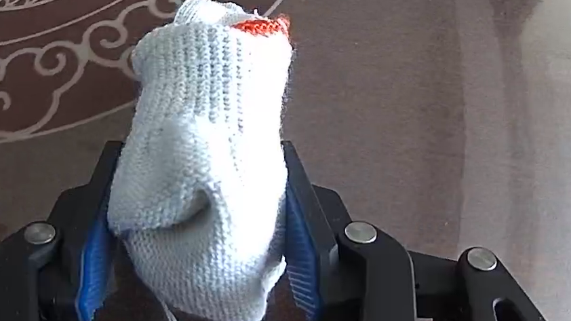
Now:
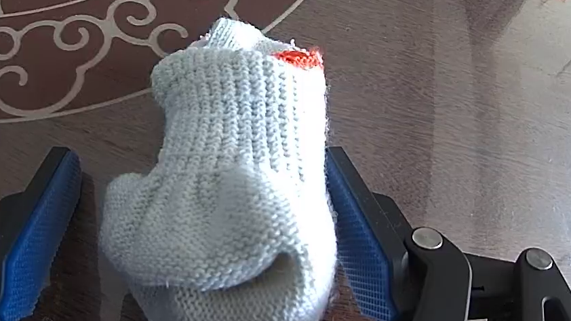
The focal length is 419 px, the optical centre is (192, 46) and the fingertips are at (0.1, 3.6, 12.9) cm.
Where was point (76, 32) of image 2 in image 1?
[54, 58]
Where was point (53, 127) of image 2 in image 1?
[31, 146]
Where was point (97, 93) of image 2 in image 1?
[70, 114]
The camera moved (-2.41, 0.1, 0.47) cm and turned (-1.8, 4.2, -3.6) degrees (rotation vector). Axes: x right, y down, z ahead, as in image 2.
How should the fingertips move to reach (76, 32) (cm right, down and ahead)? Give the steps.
Match in image 1: (54, 58)
Lens distortion: small
Corrected for the turn = (54, 58) rotated by (1.8, -4.2, 3.6) degrees = (19, 35)
Shift in x = 19 - 76 = -57 px
Pixels from centre = 19 - 192 = -173 px
Depth = (focal length * move right - pixels from centre * move ahead) / shift = (419 * (-2.41) - (-173) * 0.47) / (-57) = (-1009.79 - (-81.31)) / (-57) = -928.48 / (-57) = 16.3 cm
Right of the camera ≈ -4.7 cm
Down from the camera ≈ -0.5 cm
From the fingertips = (right, down, depth) - fingertips = (-4.7, -0.5, 16.3) - (0.1, 3.6, 12.9) = (-4.8, -4.1, 3.4) cm
Between the fingers? no
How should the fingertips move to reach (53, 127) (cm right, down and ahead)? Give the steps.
Match in image 1: (31, 146)
Lens distortion: too large to triangulate
Depth ≈ 13.2 cm
Right of the camera ≈ -4.6 cm
Down from the camera ≈ 2.7 cm
From the fingertips = (right, down, depth) - fingertips = (-4.6, 2.7, 13.2) - (0.1, 3.6, 12.9) = (-4.7, -0.9, 0.3) cm
Between the fingers? maybe
